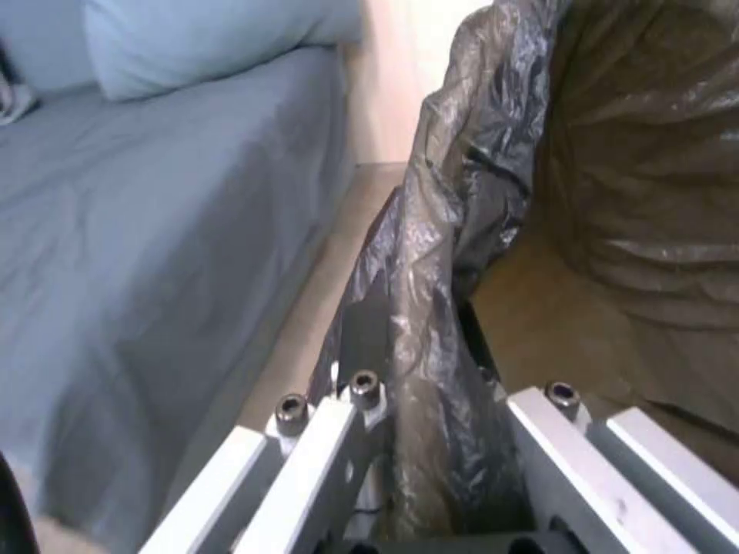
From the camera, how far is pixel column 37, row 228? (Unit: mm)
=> The depth is 576 millimetres.
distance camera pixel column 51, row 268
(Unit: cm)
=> That's 49.2 centimetres.
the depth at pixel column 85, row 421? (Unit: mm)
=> Close to 371 millimetres.
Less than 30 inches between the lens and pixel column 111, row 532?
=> yes
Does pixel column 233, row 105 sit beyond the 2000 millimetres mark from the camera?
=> no
